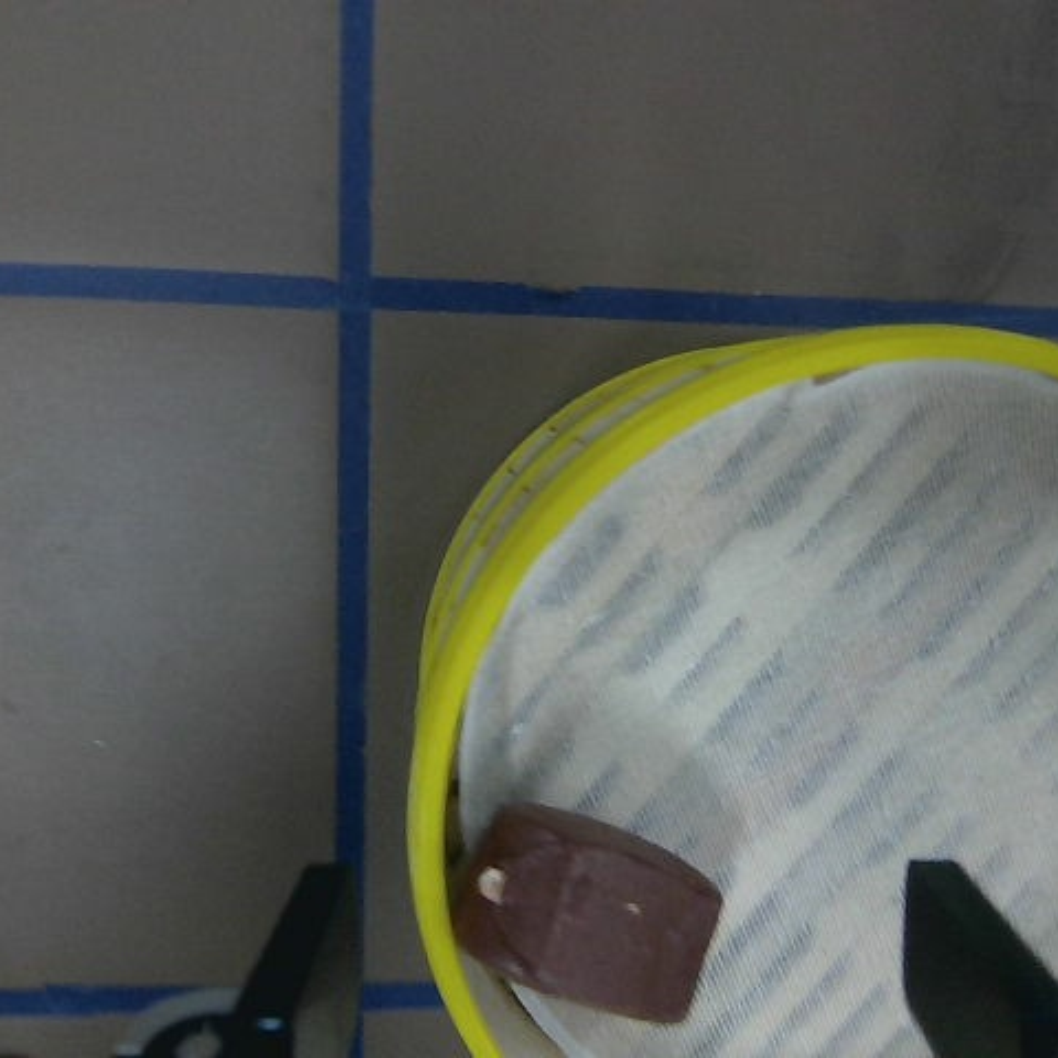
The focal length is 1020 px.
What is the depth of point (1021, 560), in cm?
26.2
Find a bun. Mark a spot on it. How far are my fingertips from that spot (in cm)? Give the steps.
Where the fingertips would meet: at (624, 898), depth ≈ 16.0 cm
Bun: at (583, 909), depth ≈ 22.2 cm
Ahead = object depth − fingertip depth = 22.2 − 16.0 = 6.2 cm
Right of the fingertips ≈ -0.5 cm
Down from the fingertips ≈ 2.5 cm
Straight-line distance = √(ahead² + right² + down²) = √(6.2² + (-0.5)² + 2.5²) = 6.7 cm
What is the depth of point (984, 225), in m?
0.336
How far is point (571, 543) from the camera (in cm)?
25.0
